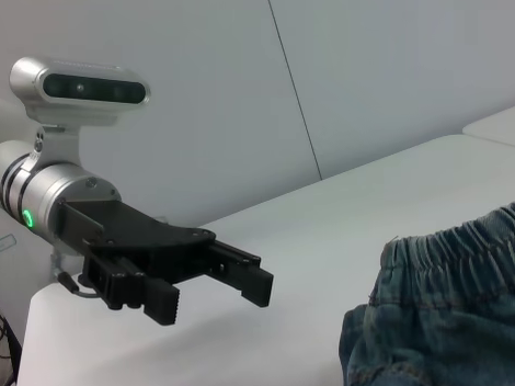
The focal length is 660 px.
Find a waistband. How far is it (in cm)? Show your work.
Position in the image: (470, 263)
Edges: (456, 227), (480, 301)
Span in pixels = sqrt((480 - 456)**2 + (301 - 227)**2) = 78 px
Real span ~ 4.0 cm
Distance = focal length * real span / span in pixels = 660 * 4.0 / 78 = 33.8 cm
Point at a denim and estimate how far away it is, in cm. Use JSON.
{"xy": [480, 307], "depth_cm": 35.4}
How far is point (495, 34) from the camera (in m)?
0.92
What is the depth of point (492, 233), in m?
0.35
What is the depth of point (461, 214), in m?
0.65
